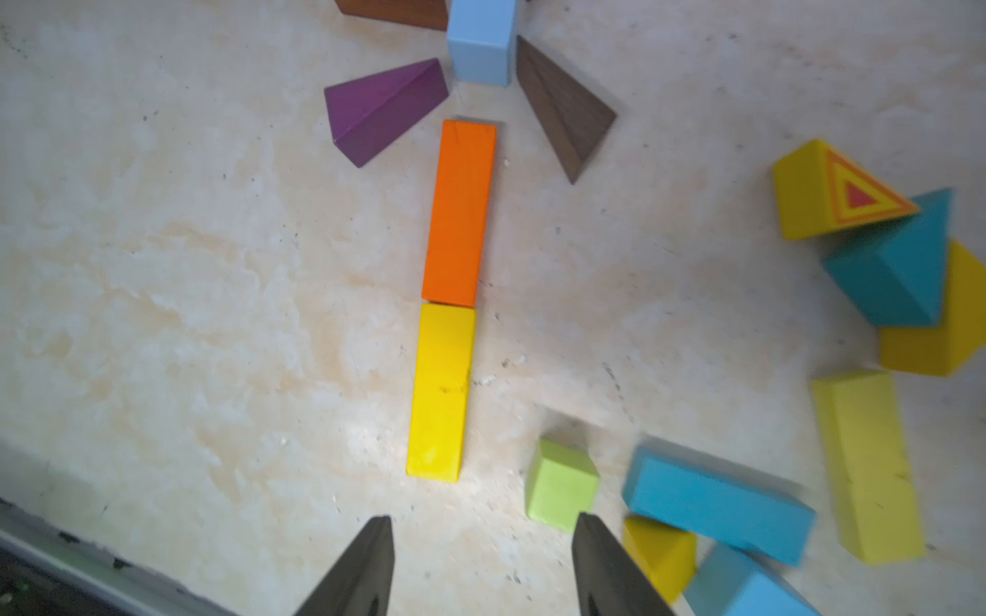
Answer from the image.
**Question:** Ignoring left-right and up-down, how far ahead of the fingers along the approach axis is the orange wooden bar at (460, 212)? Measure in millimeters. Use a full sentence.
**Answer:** The approach-axis offset between the TCP and the orange wooden bar at (460, 212) is 123 millimeters.

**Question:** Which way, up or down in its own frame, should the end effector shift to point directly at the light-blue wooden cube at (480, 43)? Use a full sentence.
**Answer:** In the end effector's frame, pointing straight at the light-blue wooden cube at (480, 43) requires the gripper to move up.

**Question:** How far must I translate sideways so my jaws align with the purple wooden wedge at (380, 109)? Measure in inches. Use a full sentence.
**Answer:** Centering the tool tip on the purple wooden wedge at (380, 109) calls for a sideways translation of 2.1 inches to the left.

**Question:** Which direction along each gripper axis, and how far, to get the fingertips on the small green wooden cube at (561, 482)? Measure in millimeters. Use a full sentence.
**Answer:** The hand-frame displacement from the fingertips to the small green wooden cube at (561, 482) is 35 millimeters to the right, 51 millimeters down and 57 millimeters forward.

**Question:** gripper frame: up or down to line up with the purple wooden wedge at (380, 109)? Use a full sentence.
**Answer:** To aim directly at the purple wooden wedge at (380, 109), the end effector must shift, in its own frame, up.

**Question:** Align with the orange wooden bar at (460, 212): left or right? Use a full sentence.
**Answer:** Relative to my fingers, the orange wooden bar at (460, 212) is on my left.

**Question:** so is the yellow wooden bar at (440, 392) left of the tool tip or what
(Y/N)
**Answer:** Y.

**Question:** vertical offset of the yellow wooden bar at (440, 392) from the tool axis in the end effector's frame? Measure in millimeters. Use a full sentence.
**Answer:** For the arm to point straight at the yellow wooden bar at (440, 392), its up/down shift in the gripper frame is 25 millimeters down.

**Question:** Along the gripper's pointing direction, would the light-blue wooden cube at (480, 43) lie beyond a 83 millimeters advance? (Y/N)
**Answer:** Y.

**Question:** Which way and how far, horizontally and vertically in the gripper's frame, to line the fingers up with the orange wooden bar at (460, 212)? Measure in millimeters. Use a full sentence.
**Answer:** To center the orange wooden bar at (460, 212) on the tool axis, the gripper moves 15 millimeters to the left and 57 millimeters up.

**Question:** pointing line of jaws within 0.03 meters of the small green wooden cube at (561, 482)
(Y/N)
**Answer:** N.

